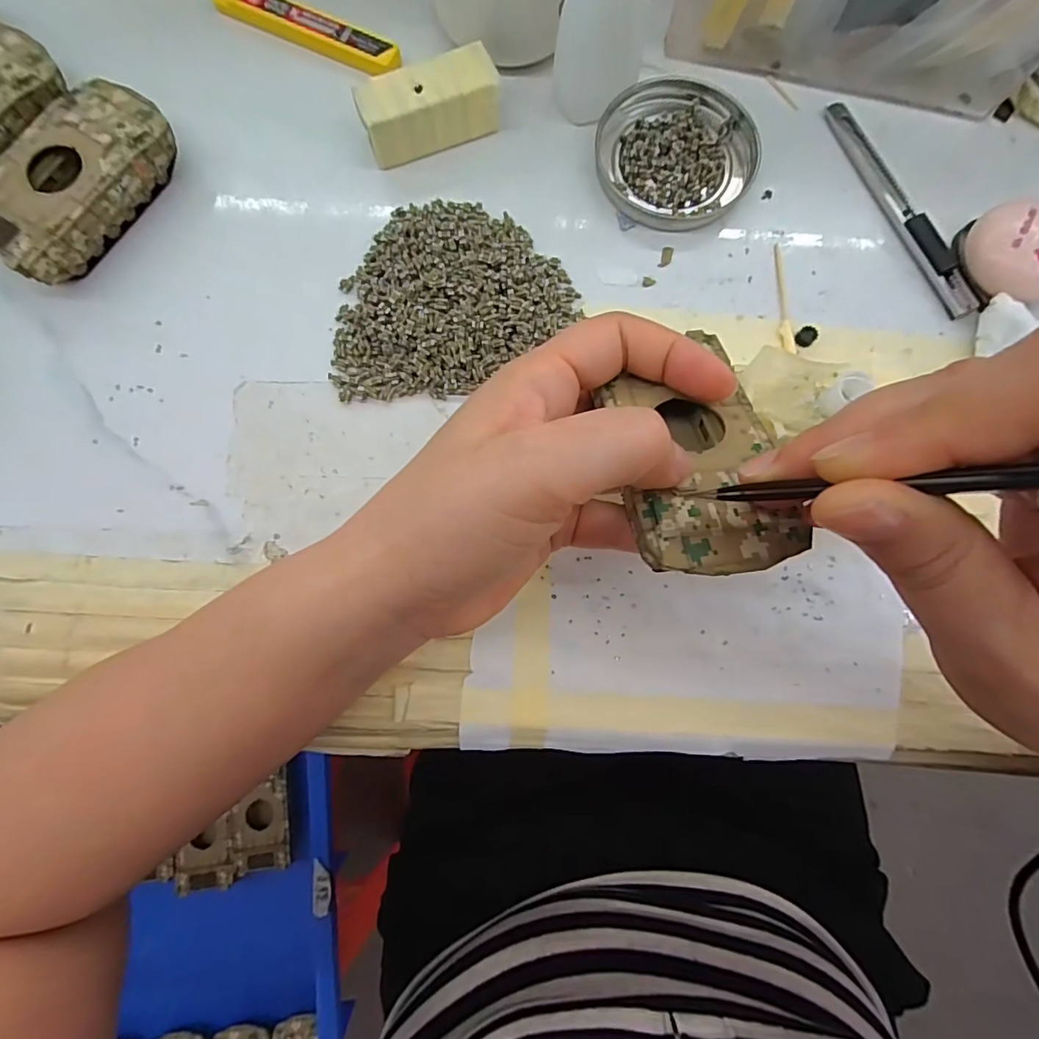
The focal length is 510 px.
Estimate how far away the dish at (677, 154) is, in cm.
25.6
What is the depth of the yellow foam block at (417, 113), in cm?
24.8
